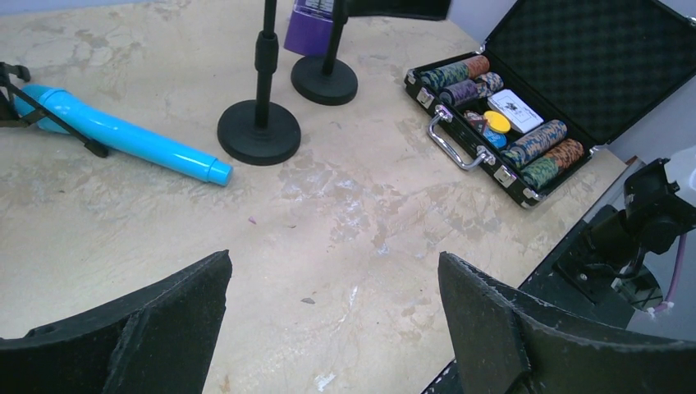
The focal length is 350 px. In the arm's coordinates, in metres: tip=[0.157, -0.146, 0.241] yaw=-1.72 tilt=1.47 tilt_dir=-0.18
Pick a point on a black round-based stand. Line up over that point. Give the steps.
Black round-based stand: at (259, 135)
Going straight down, the gripper lands at: (283, 366)
Offset right in the image ≈ -0.063 m
Offset up in the image ≈ 0.270 m
Image right, in the arm's axes = (cos(yaw), sin(yaw)) = (cos(-1.72), sin(-1.72)) = (-0.149, -0.989)
Image up, in the arm's axes = (-sin(yaw), cos(yaw)) = (0.989, -0.149)
Move = offset right * image right + offset up * image up = -0.063 * (-0.149, -0.989) + 0.270 * (0.989, -0.149) = (0.276, 0.022) m
Goal = tip + move = (0.157, -0.146) + (0.276, 0.022) = (0.433, -0.124) m
Length of the move = sqrt(0.276^2 + 0.022^2) = 0.277 m
Lined up before the move (within 0.02 m)? 0.277 >= 0.02, so no
